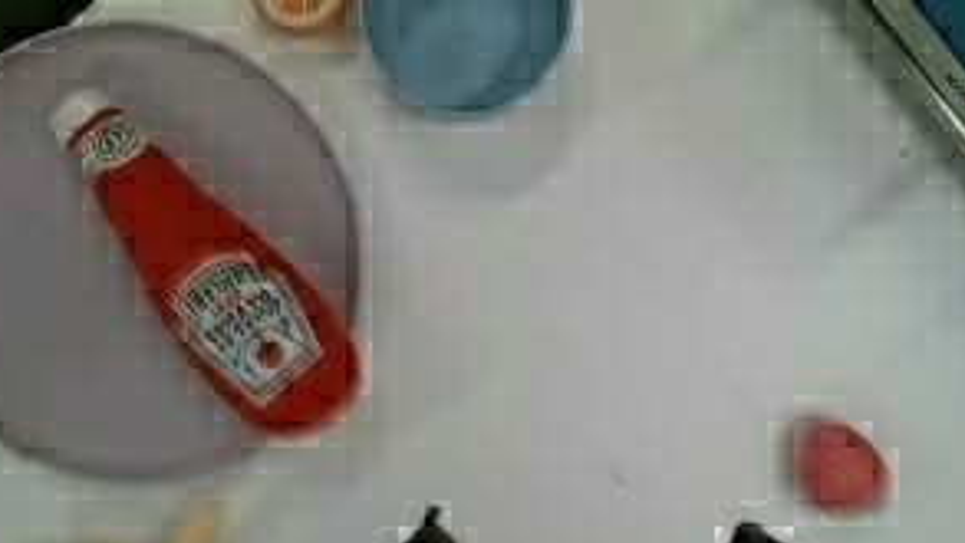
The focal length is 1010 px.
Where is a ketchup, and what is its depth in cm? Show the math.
Position in the image: (261, 334)
Edge pixels: (60, 105), (331, 415)
Size in pixels = √((331 − 60)² + (415 − 105)²) = 412 px
Physical size ≈ 21.6 cm
Distance from the camera = focal length × physical size / size in pixels = 1010 × 21.6 / 412 = 53.0 cm
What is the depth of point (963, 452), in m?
0.562
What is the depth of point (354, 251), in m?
0.557
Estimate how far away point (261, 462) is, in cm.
55.7
